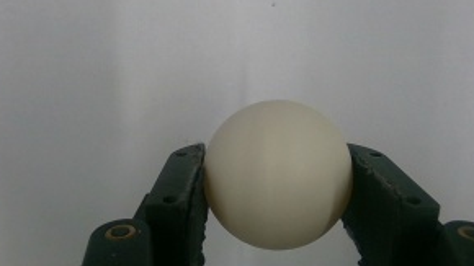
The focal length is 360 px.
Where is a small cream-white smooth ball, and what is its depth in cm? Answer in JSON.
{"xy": [278, 162], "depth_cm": 7.4}
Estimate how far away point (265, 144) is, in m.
0.076
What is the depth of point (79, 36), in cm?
15.7
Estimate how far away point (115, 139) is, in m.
0.165
